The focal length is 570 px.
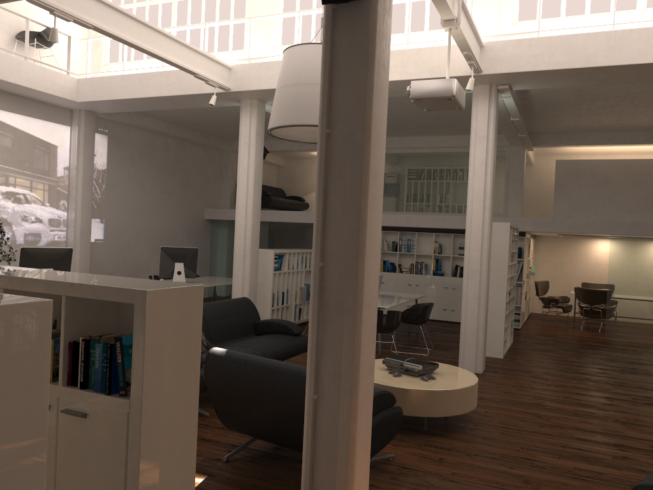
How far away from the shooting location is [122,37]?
27.3ft

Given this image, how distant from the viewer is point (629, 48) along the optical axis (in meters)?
8.26

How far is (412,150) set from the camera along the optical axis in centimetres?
1693

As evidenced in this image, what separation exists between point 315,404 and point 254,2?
10.3 metres

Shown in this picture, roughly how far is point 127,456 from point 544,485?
401 centimetres

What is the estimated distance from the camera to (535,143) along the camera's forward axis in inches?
608

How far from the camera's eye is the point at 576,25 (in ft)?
31.3

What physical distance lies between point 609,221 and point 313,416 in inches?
482

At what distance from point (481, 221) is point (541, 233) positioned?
22.5 ft

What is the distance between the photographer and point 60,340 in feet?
11.7

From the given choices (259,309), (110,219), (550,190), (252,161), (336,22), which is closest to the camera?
(336,22)

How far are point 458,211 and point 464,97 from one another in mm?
9434

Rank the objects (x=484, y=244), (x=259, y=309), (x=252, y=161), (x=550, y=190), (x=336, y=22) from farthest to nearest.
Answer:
(x=550, y=190), (x=259, y=309), (x=252, y=161), (x=484, y=244), (x=336, y=22)

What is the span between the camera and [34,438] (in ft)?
8.40

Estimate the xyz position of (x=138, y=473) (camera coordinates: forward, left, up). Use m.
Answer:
(3.21, 1.07, -1.30)

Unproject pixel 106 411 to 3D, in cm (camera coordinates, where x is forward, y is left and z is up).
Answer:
(329, 128, -97)

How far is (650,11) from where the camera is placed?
9.11 metres

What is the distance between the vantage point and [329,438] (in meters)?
4.03

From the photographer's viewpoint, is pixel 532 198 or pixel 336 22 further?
pixel 532 198

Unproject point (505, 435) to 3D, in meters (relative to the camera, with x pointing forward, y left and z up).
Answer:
(6.73, -2.13, -2.26)

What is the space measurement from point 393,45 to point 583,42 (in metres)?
3.00

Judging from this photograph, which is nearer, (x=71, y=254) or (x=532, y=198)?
(x=71, y=254)

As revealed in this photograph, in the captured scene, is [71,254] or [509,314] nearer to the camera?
[71,254]
